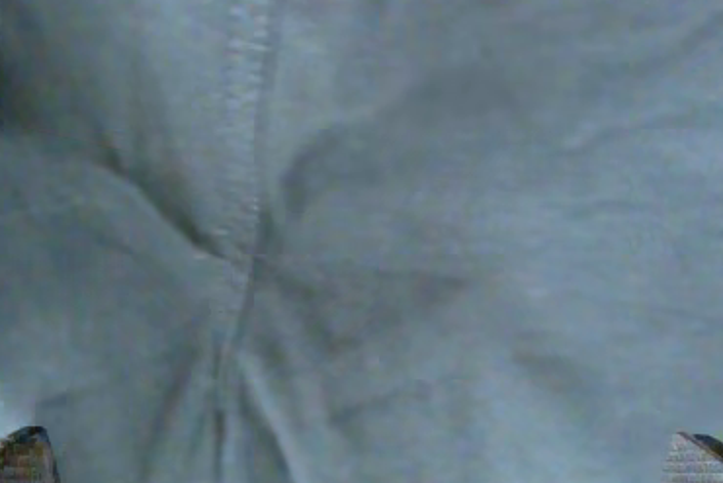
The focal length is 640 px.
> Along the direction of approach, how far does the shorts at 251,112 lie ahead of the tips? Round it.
10 cm.
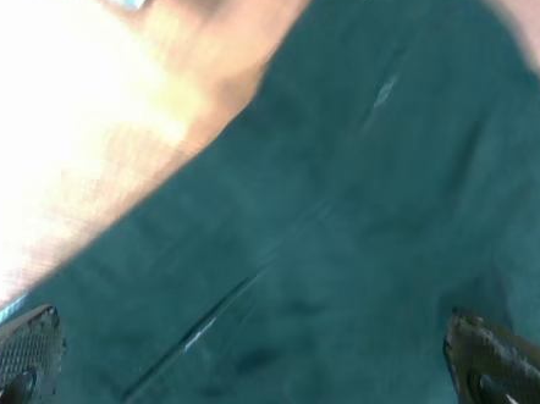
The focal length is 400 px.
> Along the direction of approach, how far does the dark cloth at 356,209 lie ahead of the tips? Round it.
22 cm.
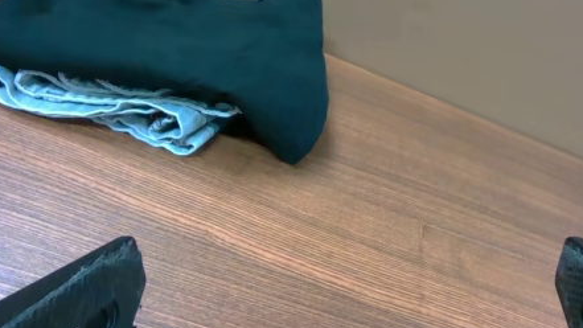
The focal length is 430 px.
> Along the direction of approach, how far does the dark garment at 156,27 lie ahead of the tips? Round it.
29 cm.
